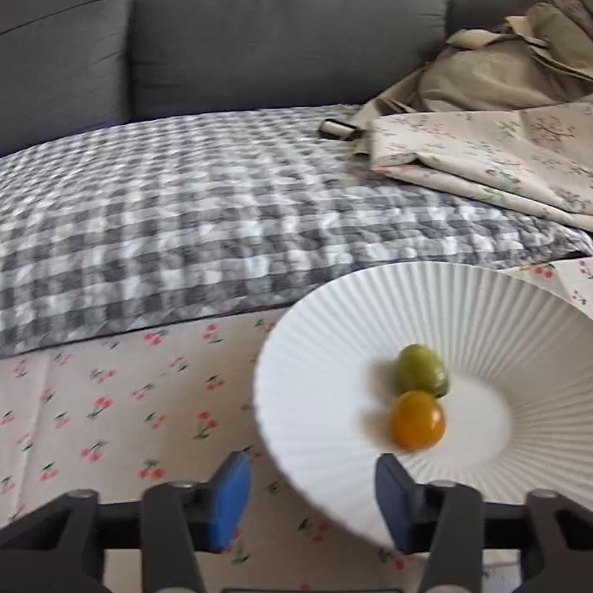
The real width of the small orange is roughly 2.8cm.
Seen from the camera, the small orange lies at a depth of 23.0cm.
The estimated depth of the green fruit from the camera is 25.6cm.
